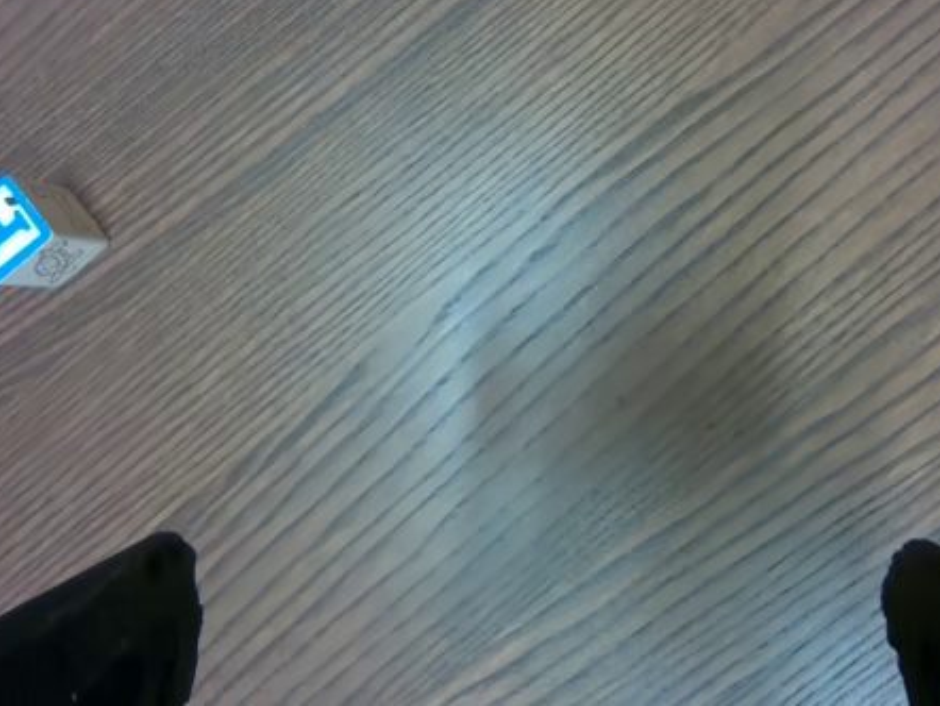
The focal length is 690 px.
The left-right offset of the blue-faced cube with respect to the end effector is 0.194 m left.
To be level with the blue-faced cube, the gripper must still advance 0.166 m.
